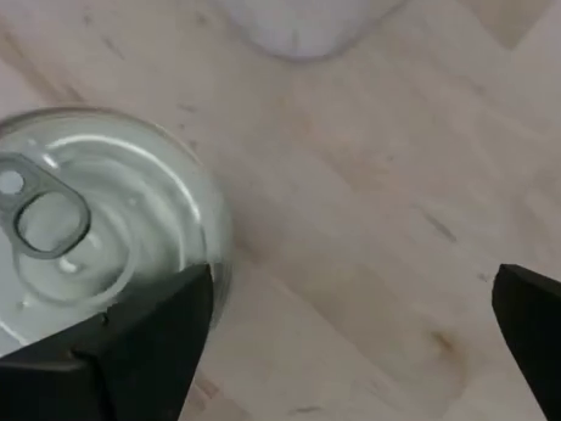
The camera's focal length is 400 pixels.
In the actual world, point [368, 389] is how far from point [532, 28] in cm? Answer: 17.5 cm
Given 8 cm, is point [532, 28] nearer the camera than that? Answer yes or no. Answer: no
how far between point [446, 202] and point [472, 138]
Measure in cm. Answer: 3.1 cm
